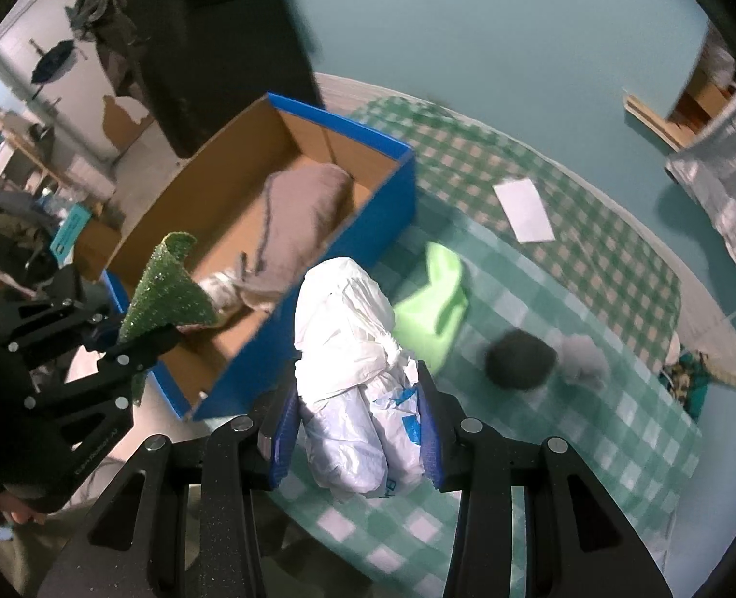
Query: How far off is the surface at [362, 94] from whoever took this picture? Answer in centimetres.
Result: Approx. 89 cm
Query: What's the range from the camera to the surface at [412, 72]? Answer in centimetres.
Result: Approx. 69 cm
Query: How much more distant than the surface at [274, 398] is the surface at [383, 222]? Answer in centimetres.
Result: Approx. 19 cm
